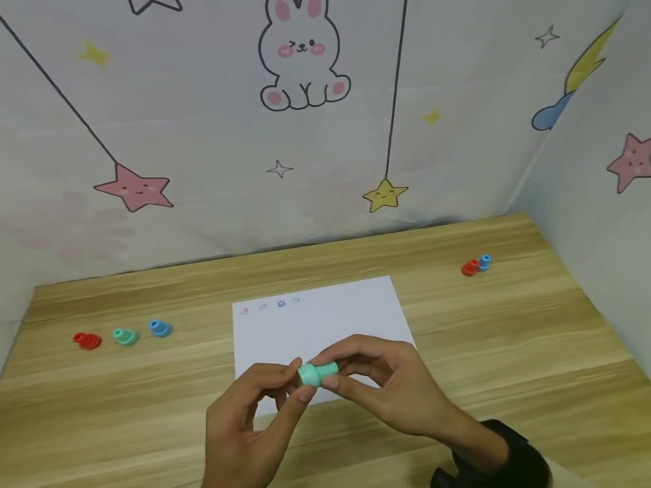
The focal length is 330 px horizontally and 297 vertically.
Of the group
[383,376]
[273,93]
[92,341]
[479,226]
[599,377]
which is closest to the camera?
[383,376]

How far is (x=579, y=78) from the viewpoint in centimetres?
44.6

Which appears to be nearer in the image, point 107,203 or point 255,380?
point 255,380

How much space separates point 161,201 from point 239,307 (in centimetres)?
23.7

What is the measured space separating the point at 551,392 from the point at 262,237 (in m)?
0.556

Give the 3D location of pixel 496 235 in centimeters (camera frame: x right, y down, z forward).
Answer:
(35.7, -1.9, 67.4)

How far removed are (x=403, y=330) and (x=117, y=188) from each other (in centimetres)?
51.4

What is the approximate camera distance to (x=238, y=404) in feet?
0.948

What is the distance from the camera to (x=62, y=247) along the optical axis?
0.575 meters

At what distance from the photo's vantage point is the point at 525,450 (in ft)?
1.049

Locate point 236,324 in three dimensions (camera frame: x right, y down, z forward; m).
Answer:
(-0.153, 0.156, 0.587)

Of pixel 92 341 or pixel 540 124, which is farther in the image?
pixel 92 341

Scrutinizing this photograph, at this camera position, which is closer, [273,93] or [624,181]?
[273,93]

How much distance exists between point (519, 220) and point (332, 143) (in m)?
0.467

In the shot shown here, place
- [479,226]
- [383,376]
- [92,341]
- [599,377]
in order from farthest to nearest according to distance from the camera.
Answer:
[479,226] > [92,341] > [599,377] > [383,376]

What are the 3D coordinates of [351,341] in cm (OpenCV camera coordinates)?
(2.7, 10.9, 33.5)

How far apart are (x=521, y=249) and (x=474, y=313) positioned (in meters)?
0.197

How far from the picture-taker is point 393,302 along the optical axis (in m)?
0.596

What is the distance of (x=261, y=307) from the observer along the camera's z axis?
0.605 m

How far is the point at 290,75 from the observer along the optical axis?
15.79 inches

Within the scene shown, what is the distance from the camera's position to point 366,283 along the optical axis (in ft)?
2.047

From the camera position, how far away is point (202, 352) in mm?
560

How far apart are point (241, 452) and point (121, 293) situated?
460 mm
